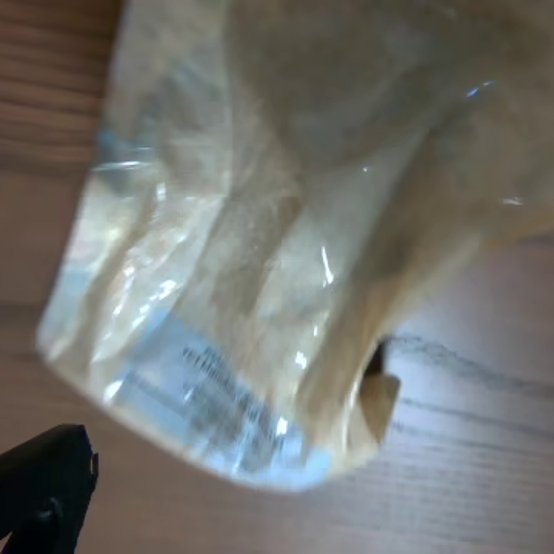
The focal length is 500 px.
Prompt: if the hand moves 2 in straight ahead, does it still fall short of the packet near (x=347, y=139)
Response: Yes.

